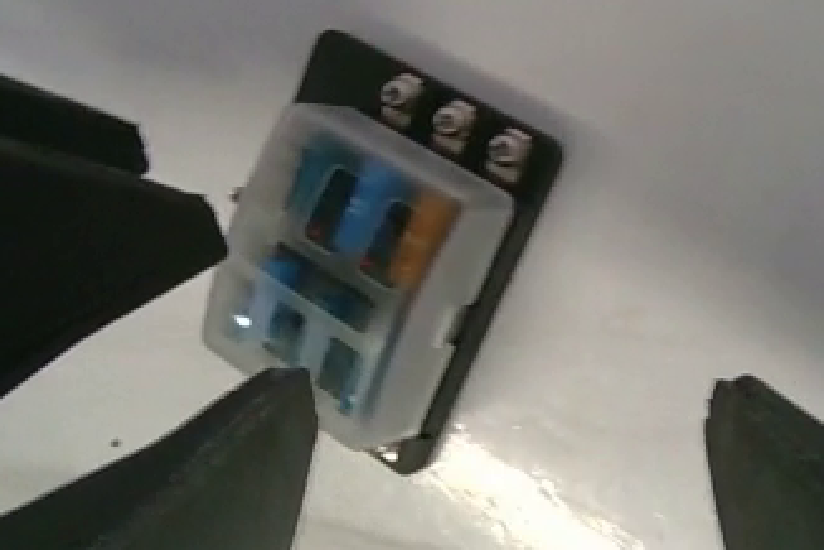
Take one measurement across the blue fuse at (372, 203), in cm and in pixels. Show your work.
Physical span: about 2.0 cm
Edges: (348, 254), (390, 168)
Span in pixels = sqrt((390 - 348)^2 + (254 - 168)^2) = 96 px
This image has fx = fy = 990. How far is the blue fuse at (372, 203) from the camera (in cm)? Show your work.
Depth = focal length * physical span / span in pixels = 990 * 2.0 / 96 = 20.6 cm
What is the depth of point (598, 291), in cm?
21.3
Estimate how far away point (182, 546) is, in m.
0.094
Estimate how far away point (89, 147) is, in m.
0.203
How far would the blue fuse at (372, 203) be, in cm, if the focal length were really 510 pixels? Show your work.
Depth = focal length * physical span / span in pixels = 510 * 2.0 / 96 = 10.6 cm
